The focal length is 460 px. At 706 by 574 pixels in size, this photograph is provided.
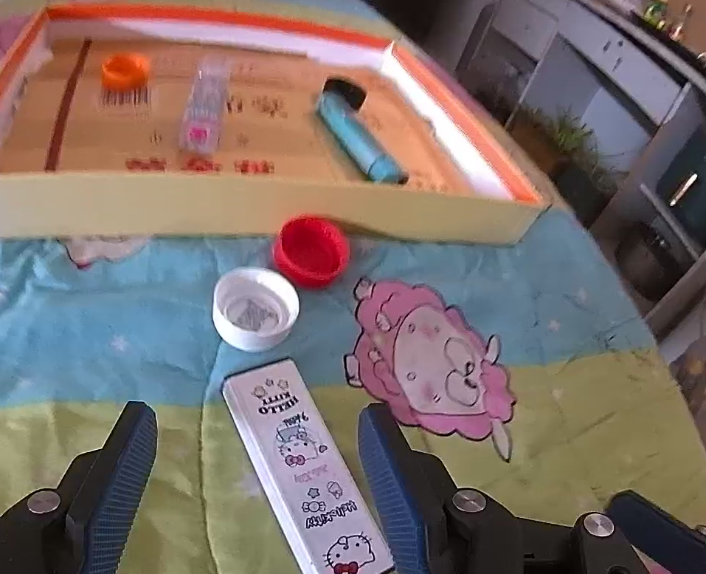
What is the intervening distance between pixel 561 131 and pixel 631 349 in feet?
4.531

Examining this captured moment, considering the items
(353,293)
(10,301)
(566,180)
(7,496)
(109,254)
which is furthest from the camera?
(566,180)

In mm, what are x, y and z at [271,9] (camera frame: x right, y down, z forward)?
(-79, -316, 445)

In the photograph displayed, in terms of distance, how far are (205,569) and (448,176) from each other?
0.865 feet

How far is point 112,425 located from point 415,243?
165 mm

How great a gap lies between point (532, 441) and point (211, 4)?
486 mm

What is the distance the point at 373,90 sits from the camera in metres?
0.344

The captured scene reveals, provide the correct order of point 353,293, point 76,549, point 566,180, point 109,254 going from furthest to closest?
1. point 566,180
2. point 353,293
3. point 109,254
4. point 76,549

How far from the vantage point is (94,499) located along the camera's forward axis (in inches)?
2.79

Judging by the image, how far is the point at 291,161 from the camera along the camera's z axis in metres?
0.241

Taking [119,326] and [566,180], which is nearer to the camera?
[119,326]

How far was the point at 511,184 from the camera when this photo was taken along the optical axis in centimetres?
27.2

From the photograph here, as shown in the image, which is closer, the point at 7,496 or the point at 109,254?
the point at 7,496

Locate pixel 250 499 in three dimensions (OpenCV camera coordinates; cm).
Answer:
(-2.9, 6.4, 12.5)

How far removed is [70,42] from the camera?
26.3 centimetres

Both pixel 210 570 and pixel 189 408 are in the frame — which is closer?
pixel 210 570

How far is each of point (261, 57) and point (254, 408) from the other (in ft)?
0.970

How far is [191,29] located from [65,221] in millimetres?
233

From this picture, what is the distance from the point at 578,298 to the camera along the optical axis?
0.265 m

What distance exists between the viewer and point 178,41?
0.999 ft

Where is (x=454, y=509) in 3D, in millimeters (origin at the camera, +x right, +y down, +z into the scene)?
(21, 41, 78)

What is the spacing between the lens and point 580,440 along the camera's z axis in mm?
191

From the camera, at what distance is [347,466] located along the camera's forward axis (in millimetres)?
144
